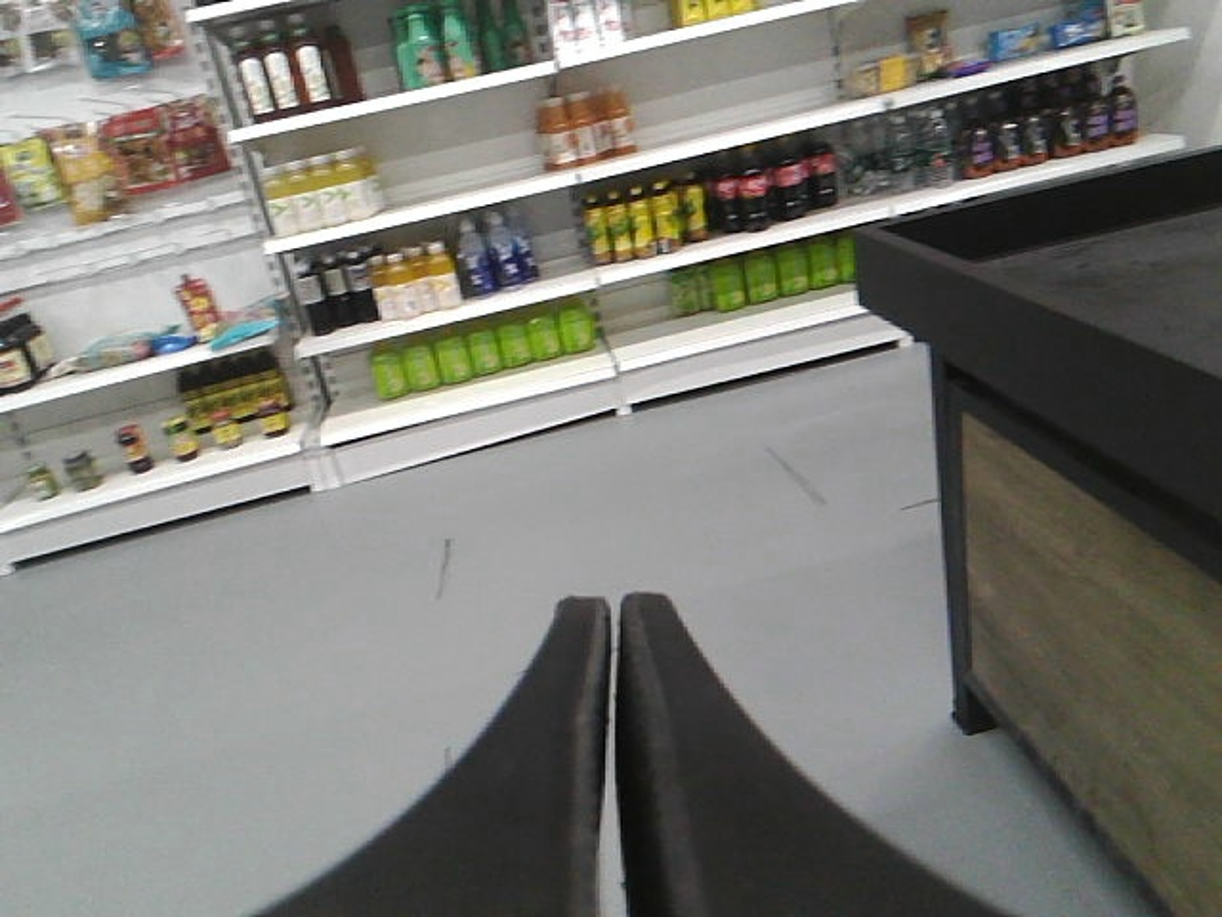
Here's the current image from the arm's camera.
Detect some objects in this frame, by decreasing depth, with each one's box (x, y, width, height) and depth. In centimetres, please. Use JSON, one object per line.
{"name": "green bottle", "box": [775, 243, 35, 55], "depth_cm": 300.8}
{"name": "green bottle", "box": [708, 258, 39, 53], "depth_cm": 298.2}
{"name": "green bottle", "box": [745, 250, 34, 54], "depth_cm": 298.2}
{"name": "green bottle", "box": [806, 237, 34, 53], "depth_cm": 297.9}
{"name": "green bottle", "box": [496, 321, 39, 48], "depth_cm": 292.0}
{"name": "green bottle", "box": [466, 327, 36, 49], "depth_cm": 291.0}
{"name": "green bottle", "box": [401, 338, 40, 54], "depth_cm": 289.2}
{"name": "white store shelf", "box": [319, 348, 296, 99], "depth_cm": 287.4}
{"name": "white store shelf", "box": [294, 258, 302, 101], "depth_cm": 281.3}
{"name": "green bottle", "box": [502, 0, 31, 67], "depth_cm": 276.1}
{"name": "orange bottle", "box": [565, 92, 35, 74], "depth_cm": 273.2}
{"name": "orange bottle", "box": [537, 97, 40, 73], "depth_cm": 272.7}
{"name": "green bottle", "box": [475, 0, 33, 73], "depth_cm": 269.5}
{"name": "white store shelf", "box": [0, 332, 277, 83], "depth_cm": 263.6}
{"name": "green bottle", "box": [441, 0, 40, 80], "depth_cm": 255.3}
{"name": "white store shelf", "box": [229, 61, 327, 82], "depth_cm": 255.2}
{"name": "green bottle", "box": [397, 4, 50, 86], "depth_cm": 252.7}
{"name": "black checkout counter", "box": [857, 151, 365, 766], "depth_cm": 77.3}

